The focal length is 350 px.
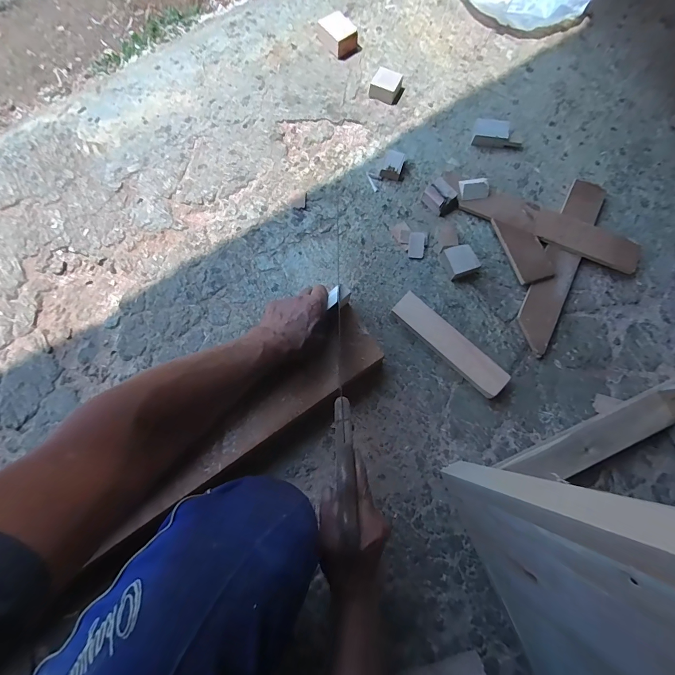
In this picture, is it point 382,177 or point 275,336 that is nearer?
point 275,336

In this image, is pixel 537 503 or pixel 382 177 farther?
pixel 382 177

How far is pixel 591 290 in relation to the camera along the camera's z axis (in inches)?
25.14

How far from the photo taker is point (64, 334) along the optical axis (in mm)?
650

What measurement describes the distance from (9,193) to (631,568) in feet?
3.488

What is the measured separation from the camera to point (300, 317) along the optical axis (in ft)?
1.607

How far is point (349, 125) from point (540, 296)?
514 mm

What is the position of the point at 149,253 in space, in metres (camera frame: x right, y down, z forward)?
(-0.364, -0.163, 0.675)

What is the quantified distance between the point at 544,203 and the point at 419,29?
1.631 ft

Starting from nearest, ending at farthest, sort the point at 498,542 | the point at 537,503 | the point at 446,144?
the point at 537,503 → the point at 498,542 → the point at 446,144

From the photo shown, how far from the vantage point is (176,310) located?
25.55 inches

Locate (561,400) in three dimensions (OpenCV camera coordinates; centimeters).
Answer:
(38.6, 10.8, 60.1)

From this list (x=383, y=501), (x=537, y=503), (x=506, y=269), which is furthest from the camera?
(x=506, y=269)

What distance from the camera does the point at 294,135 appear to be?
0.731 metres

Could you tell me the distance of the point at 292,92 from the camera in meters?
0.746

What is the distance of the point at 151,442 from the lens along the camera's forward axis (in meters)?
0.265

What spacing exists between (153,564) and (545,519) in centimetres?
34.6

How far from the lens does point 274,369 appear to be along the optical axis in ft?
1.769

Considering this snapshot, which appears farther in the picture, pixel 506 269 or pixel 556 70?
pixel 556 70

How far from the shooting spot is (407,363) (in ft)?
2.035

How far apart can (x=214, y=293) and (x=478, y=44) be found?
0.790 metres

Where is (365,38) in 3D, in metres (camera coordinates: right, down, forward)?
(0.062, -0.665, 0.778)

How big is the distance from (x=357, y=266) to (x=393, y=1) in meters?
0.655
